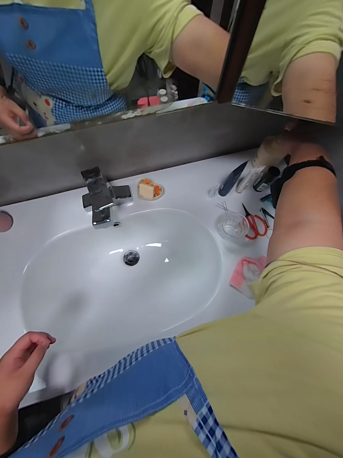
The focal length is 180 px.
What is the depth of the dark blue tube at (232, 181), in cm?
50.3
